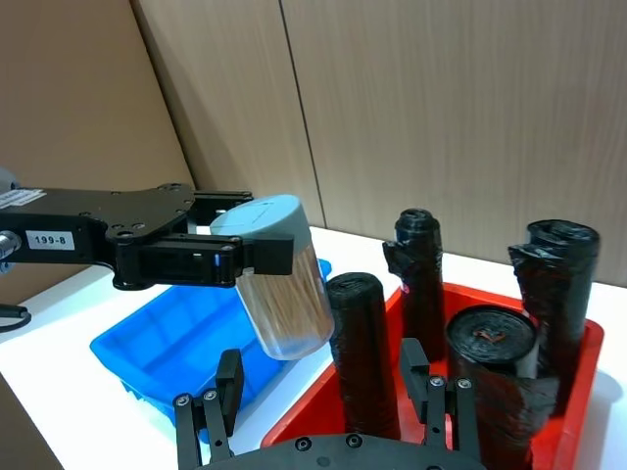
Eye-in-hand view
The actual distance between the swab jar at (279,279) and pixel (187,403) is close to 7.6cm.
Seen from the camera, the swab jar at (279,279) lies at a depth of 19.3cm.
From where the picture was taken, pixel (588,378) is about 27.6cm away.
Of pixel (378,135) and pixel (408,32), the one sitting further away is pixel (378,135).
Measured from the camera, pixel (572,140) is 41.1cm away.
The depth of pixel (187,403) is 13.2cm.
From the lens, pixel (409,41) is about 46.9cm away.
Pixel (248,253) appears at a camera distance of 17.6cm.
